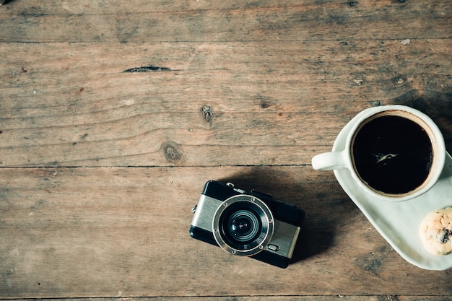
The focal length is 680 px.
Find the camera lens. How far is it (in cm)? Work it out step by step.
Pixel: (242, 225)
Edges: (213, 229), (272, 220)
Apparent span = sqrt((272 - 213)^2 + (229 - 220)^2) = 60 px
Actual span: about 5.4 cm
Depth = focal length * actual span / apparent span = 680 * 5.4 / 60 = 61.2 cm
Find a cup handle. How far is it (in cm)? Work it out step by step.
Pixel: (329, 161)
Edges: (312, 163), (344, 158)
Apparent span = sqrt((344 - 312)^2 + (163 - 158)^2) = 32 px
Actual span: about 2.7 cm
Depth = focal length * actual span / apparent span = 680 * 2.7 / 32 = 57.4 cm
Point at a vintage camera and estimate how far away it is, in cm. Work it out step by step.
Pixel: (246, 224)
Edges: (196, 206), (297, 238)
Apparent span = sqrt((297 - 196)^2 + (238 - 206)^2) = 106 px
Actual span: about 9.6 cm
Depth = focal length * actual span / apparent span = 680 * 9.6 / 106 = 61.6 cm
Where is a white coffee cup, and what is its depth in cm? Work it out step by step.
Pixel: (390, 155)
Edges: (313, 156), (445, 151)
Apparent span = sqrt((445 - 313)^2 + (156 - 151)^2) = 132 px
Actual span: about 11.2 cm
Depth = focal length * actual span / apparent span = 680 * 11.2 / 132 = 57.7 cm
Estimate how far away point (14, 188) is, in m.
0.655
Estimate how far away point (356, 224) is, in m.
0.643
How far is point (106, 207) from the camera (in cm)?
65.2
